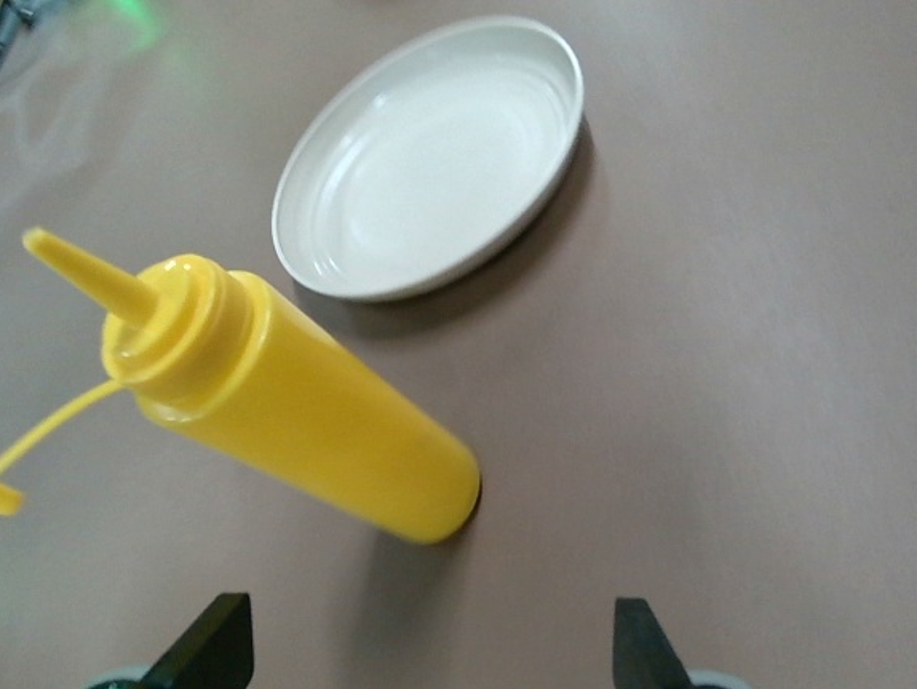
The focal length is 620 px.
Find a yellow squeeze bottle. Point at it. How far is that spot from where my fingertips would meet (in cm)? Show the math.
Where the fingertips would meet: at (439, 611), depth ~ 16.4 cm
Yellow squeeze bottle: at (222, 363), depth ~ 15.1 cm
Forward = object depth - fingertip depth = 15.1 - 16.4 = -1.3 cm
Right of the fingertips ~ -5.2 cm
Down from the fingertips ~ -6.5 cm
Straight-line distance = sqrt(forward**2 + right**2 + down**2) = sqrt((-1.3)**2 + (-5.2)**2 + (-6.5)**2) = 8.4 cm
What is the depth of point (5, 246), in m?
0.609
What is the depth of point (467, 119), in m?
0.367
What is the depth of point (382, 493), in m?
0.219
